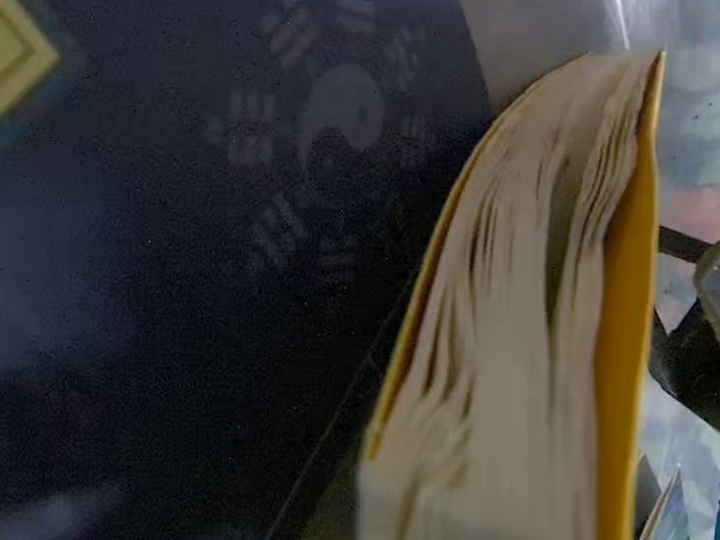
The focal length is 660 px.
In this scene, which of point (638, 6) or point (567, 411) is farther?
point (638, 6)

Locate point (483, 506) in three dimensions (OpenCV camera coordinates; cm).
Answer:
(1.6, 2.7, 8.1)

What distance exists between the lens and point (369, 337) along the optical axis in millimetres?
135

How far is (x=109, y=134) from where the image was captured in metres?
0.086

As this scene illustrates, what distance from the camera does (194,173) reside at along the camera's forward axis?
97 mm

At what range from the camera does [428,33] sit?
0.133 metres

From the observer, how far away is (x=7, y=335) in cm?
8.1

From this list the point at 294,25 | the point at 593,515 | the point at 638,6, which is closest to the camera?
the point at 593,515

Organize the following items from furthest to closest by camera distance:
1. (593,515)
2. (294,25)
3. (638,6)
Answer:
(638,6) > (294,25) > (593,515)

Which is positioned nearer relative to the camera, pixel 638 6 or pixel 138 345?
pixel 138 345

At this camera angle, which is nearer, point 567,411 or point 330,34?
point 567,411

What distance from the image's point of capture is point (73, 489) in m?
0.091

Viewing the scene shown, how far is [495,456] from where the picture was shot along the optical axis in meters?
0.085

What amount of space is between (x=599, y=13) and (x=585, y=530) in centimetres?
19.7

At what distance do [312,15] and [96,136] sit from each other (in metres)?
0.041

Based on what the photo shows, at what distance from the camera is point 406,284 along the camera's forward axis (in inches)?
5.55

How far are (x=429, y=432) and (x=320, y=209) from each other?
4.5 centimetres

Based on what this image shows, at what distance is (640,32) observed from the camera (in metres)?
0.262

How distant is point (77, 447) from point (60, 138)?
1.40 inches

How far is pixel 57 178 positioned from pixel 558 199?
0.075 metres

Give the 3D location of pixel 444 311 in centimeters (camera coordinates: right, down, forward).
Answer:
(1.3, 0.6, 10.1)

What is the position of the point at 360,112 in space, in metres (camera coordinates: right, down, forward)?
(0.001, -0.027, 0.122)

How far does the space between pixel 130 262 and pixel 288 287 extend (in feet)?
0.096
